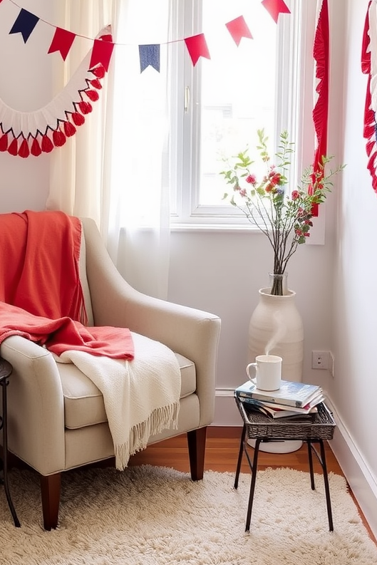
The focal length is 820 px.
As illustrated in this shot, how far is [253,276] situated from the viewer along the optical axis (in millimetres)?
3665

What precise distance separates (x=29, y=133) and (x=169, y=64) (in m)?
0.68

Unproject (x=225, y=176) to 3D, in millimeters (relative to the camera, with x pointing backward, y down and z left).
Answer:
(-3446, -448, -156)

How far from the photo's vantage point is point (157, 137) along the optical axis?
3437 mm

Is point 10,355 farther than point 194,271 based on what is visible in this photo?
No

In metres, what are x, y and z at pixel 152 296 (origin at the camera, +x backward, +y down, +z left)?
(-3.54, 0.06, 0.15)

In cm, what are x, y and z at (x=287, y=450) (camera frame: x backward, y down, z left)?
(-347, 68, -40)

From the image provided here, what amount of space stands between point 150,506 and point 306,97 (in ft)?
5.90

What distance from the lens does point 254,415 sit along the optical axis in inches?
110

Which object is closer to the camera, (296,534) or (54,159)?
(296,534)

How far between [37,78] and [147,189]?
2.20ft

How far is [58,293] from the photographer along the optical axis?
3281 millimetres

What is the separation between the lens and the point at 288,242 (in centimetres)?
363

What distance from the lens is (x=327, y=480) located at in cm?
268

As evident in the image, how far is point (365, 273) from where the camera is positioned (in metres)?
3.10

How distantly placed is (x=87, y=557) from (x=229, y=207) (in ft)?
5.42

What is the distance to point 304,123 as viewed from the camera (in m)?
3.54

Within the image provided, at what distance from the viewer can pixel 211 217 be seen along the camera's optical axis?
3.66 metres

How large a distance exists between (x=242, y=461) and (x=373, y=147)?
1359 millimetres

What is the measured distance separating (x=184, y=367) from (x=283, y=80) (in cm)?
139

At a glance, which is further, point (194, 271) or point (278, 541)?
point (194, 271)
